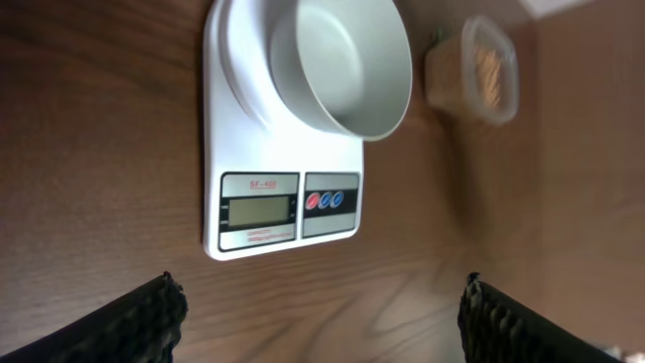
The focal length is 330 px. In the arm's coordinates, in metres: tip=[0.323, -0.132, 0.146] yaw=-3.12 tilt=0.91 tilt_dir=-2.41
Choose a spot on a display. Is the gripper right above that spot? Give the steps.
Display: pixel (254, 211)
Where the gripper would land: (150, 247)
Offset right in the image ≈ 0.064 m
Offset up in the image ≈ 0.024 m
Image right, in the arm's axes = (cos(yaw), sin(yaw)) = (cos(-3.12), sin(-3.12)) = (-1.000, -0.022)
Image up, in the arm's axes = (-sin(yaw), cos(yaw)) = (0.022, -1.000)
Move = offset right × image right + offset up × image up = 0.064 × (-1.000, -0.022) + 0.024 × (0.022, -1.000) = (-0.063, -0.025) m
Target = tip + move = (0.323, -0.132) + (-0.063, -0.025) = (0.260, -0.157) m
Distance to move = √((-0.063)² + (-0.025)²) = 0.068 m
Lined up (within 0.02 m)? 0.068 ≥ 0.02, so no
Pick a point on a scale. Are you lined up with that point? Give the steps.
Scale: pixel (283, 169)
Where the gripper would land: (150, 247)
Offset right in the image ≈ 0.086 m
Offset up in the image ≈ 0.055 m
Image right, in the arm's axes = (cos(yaw), sin(yaw)) = (cos(-3.12), sin(-3.12)) = (-1.000, -0.022)
Image up, in the arm's axes = (-sin(yaw), cos(yaw)) = (0.022, -1.000)
Move = offset right × image right + offset up × image up = 0.086 × (-1.000, -0.022) + 0.055 × (0.022, -1.000) = (-0.085, -0.057) m
Target = tip + move = (0.323, -0.132) + (-0.085, -0.057) = (0.238, -0.189) m
Distance to move = √((-0.085)² + (-0.057)²) = 0.102 m
Lined up (within 0.02 m)? 0.102 ≥ 0.02, so no
